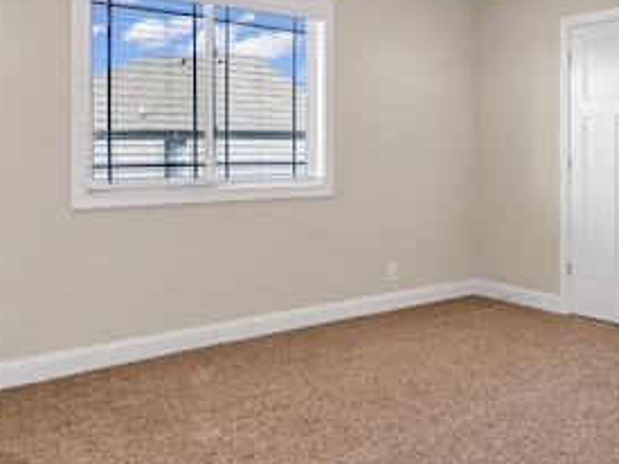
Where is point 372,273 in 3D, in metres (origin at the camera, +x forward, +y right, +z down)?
(5.14, 0.47, 0.29)

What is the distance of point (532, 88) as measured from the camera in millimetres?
5069

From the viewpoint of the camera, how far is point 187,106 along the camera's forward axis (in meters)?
4.28

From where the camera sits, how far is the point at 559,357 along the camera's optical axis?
158 inches

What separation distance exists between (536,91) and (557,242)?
113 centimetres

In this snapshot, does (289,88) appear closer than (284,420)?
No

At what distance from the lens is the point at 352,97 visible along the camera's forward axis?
4.86m

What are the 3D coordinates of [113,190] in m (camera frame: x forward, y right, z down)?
(4.04, -1.05, -0.25)

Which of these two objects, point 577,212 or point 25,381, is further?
point 577,212

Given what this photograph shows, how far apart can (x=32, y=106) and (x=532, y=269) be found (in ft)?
11.7

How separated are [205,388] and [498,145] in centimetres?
299

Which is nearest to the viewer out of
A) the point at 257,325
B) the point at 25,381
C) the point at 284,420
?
the point at 284,420

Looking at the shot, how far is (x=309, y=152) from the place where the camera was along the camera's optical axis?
486 cm

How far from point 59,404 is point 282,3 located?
2.62 meters

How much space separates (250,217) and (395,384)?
147 cm

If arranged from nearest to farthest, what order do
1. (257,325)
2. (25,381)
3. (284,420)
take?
1. (284,420)
2. (25,381)
3. (257,325)

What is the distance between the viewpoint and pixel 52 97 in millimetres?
3790

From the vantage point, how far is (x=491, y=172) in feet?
18.0

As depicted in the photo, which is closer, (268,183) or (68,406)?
(68,406)

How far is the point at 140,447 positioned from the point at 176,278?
139 cm

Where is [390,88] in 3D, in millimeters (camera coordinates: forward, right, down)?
(5047, 603, -1054)

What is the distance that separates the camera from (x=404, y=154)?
17.0ft

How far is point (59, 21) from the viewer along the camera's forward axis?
376cm
